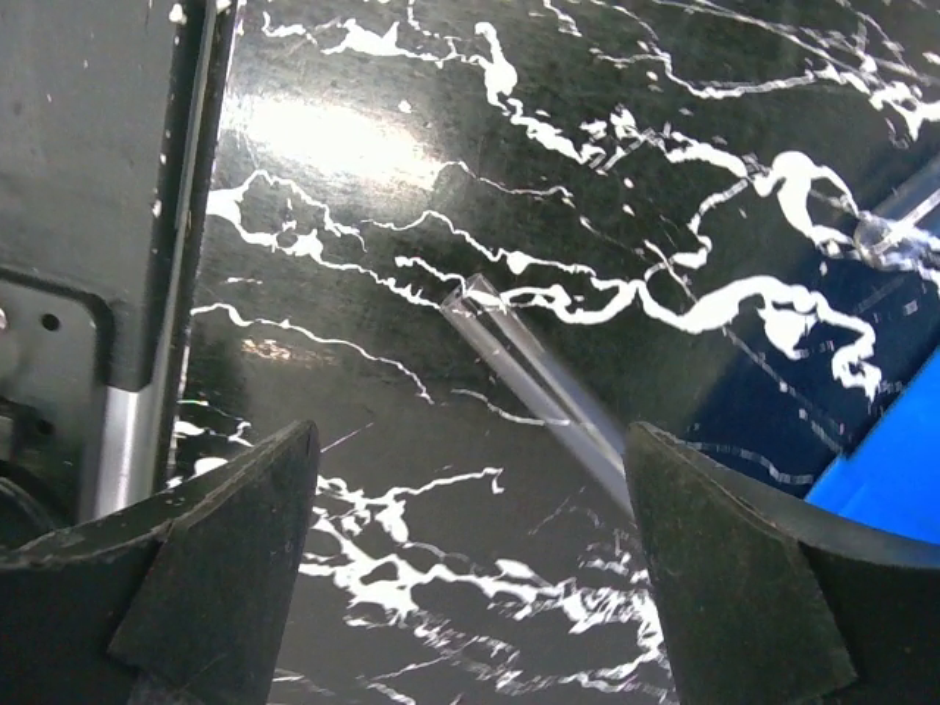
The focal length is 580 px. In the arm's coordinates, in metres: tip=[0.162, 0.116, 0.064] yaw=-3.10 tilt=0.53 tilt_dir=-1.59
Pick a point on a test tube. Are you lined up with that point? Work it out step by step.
Test tube: pixel (475, 309)
Where the gripper would land: (464, 359)
Offset right in the image ~ 0.004 m
Offset up in the image ~ 0.019 m
Image right, in the arm's axes = (cos(yaw), sin(yaw)) = (cos(-3.10), sin(-3.10)) = (-0.999, -0.042)
Image up, in the arm's axes = (-sin(yaw), cos(yaw)) = (0.042, -0.999)
Move = offset right * image right + offset up * image up = 0.004 * (-0.999, -0.042) + 0.019 * (0.042, -0.999) = (-0.003, -0.019) m
Target = tip + move = (0.162, 0.116) + (-0.003, -0.019) = (0.159, 0.097) m
Distance to move = sqrt((-0.003)**2 + (-0.019)**2) = 0.019 m
Lined up (within 0.02 m)? 0.019 < 0.02, so yes
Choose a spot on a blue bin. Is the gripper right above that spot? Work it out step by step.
Blue bin: pixel (883, 488)
Where the gripper would land: (464, 359)
Offset right in the image ~ 0.141 m
Offset up in the image ~ -0.040 m
Image right, in the arm's axes = (cos(yaw), sin(yaw)) = (cos(-3.10), sin(-3.10)) = (-0.999, -0.042)
Image up, in the arm's axes = (-sin(yaw), cos(yaw)) = (0.042, -0.999)
Move = offset right * image right + offset up * image up = 0.141 * (-0.999, -0.042) + (-0.040) * (0.042, -0.999) = (-0.143, 0.034) m
Target = tip + move = (0.162, 0.116) + (-0.143, 0.034) = (0.019, 0.150) m
Distance to move = sqrt((-0.143)**2 + 0.034**2) = 0.147 m
Lined up (within 0.02 m)? 0.147 >= 0.02, so no
